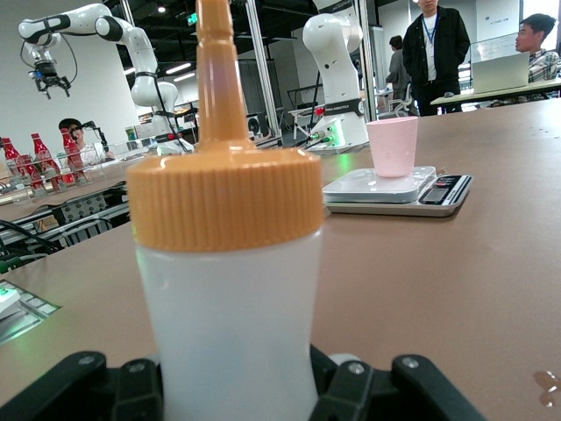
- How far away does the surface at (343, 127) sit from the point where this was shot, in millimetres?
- approximately 1052 mm
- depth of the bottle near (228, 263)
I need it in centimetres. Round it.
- approximately 9 cm
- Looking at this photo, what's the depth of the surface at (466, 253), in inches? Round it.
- approximately 13 in
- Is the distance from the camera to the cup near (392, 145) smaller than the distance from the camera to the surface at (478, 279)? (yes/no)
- no
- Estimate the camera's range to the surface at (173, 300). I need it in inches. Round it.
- approximately 4 in
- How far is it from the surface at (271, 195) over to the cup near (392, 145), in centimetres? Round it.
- approximately 45 cm
